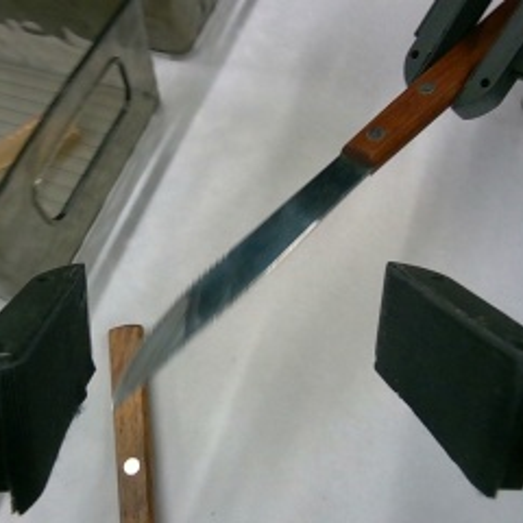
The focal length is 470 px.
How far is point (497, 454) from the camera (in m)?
0.069
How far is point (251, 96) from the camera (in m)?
0.283
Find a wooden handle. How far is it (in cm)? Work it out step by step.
Pixel: (430, 94)
Edges: (427, 72), (452, 100)
Span in pixels = √((452 − 427)² + (100 − 72)²) = 38 px
Actual span ≈ 1.3 cm
Depth = focal length × actual span / span in pixels = 470 × 1.3 / 38 = 16.1 cm
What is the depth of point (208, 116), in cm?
28.0
